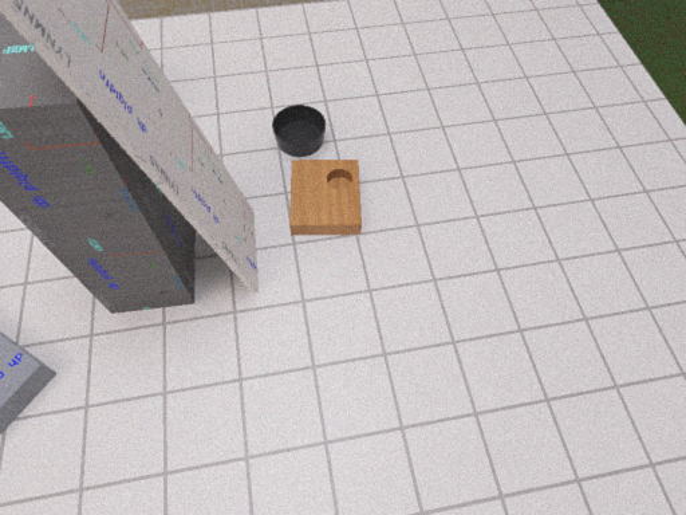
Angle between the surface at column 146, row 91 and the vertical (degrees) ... 12 deg
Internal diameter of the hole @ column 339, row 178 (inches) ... 0.8 in
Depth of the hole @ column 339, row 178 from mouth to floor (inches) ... 0.4 in
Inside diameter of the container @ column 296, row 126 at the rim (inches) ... 1.6 in
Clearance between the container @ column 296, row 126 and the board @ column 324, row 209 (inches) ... 0.5 in
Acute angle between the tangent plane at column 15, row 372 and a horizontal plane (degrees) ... 0 deg
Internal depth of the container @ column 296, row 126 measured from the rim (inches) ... 0.6 in
